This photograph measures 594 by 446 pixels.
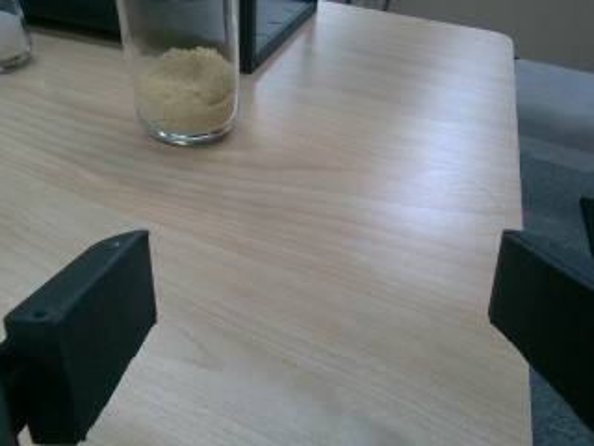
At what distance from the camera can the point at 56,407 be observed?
0.062 metres

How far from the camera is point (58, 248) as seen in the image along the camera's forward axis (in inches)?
6.61

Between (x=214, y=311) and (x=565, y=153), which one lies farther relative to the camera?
(x=565, y=153)

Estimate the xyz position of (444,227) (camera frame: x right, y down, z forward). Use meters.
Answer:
(0.072, 0.002, 0.199)

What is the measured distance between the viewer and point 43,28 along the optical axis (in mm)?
353

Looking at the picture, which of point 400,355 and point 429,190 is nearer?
point 400,355

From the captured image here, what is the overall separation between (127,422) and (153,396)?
1.0 cm

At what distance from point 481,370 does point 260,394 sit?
0.078 metres

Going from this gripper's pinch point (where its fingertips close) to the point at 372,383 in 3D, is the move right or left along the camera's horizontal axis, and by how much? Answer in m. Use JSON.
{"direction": "right", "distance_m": 0.019}

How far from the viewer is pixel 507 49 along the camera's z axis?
411mm

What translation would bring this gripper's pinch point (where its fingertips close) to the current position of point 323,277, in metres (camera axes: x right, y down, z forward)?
(0.005, 0.016, 0.056)

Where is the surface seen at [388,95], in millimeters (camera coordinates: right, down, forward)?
(69, -96, 306)

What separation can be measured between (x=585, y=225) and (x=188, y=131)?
137.1cm

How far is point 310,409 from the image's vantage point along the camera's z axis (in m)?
0.128

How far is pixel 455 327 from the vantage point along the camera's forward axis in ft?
0.511

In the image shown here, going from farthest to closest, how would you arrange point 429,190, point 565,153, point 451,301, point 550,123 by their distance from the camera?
point 550,123, point 565,153, point 429,190, point 451,301

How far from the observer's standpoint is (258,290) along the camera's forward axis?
0.527 ft

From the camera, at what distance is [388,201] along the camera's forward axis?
8.28 inches

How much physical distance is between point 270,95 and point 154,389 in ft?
0.714

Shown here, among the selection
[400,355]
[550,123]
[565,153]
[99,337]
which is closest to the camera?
[99,337]

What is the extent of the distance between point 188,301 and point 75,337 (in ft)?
0.300

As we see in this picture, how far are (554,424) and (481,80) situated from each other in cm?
76.2

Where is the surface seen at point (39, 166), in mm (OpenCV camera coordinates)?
(-135, -30, 208)

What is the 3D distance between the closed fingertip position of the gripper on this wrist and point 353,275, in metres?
0.063

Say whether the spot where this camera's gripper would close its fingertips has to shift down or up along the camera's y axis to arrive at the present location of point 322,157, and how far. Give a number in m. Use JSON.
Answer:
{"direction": "up", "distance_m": 0.045}

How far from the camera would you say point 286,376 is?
13.5 cm
